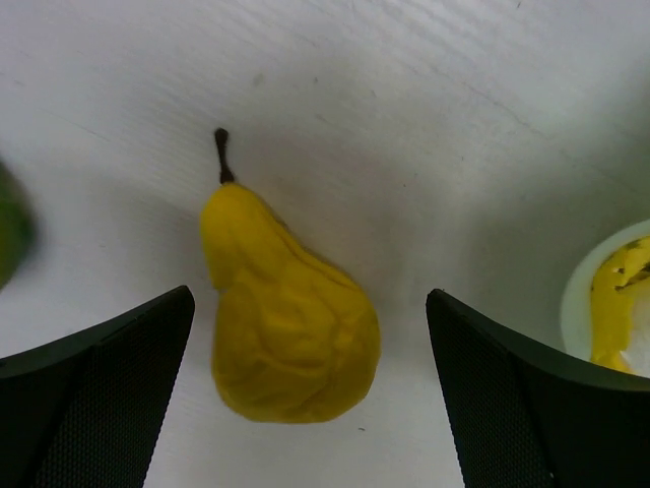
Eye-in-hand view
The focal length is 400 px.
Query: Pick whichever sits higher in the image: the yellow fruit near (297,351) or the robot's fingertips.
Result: the robot's fingertips
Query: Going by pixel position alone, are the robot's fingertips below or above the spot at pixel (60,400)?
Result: above
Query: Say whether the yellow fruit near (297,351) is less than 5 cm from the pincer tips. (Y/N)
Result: Y
